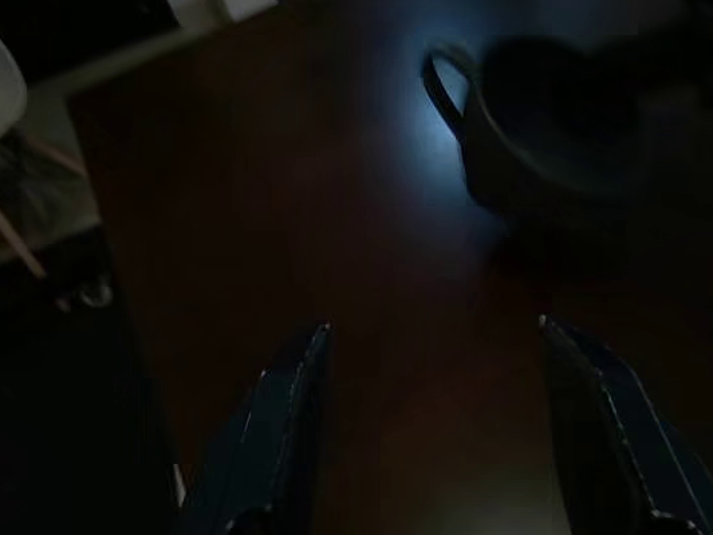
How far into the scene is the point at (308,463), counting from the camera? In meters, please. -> roughly 0.087 meters
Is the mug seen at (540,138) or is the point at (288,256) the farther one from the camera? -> the point at (288,256)
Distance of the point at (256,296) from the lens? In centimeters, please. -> roughly 33.8 centimeters
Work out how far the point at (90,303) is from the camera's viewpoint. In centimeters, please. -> roughly 113.8 centimeters
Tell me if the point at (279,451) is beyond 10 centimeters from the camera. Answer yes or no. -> no
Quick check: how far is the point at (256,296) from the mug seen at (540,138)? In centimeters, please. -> roughly 18.8 centimeters
